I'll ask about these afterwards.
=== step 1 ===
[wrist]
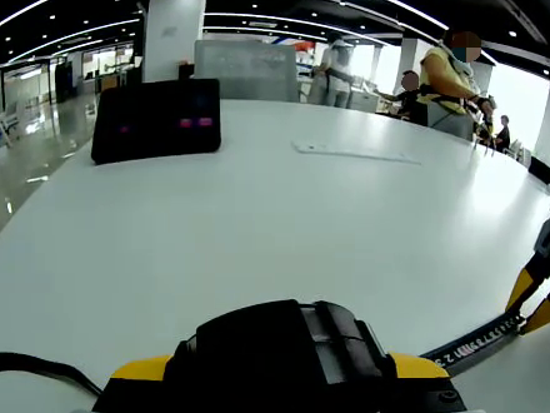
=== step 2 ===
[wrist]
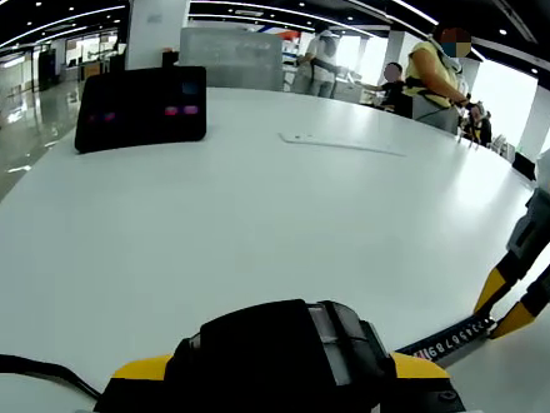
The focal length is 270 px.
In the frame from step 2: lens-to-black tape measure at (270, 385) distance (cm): 6
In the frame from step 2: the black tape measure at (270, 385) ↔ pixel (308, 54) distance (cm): 292
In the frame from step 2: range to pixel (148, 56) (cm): 366
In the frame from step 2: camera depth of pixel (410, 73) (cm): 126
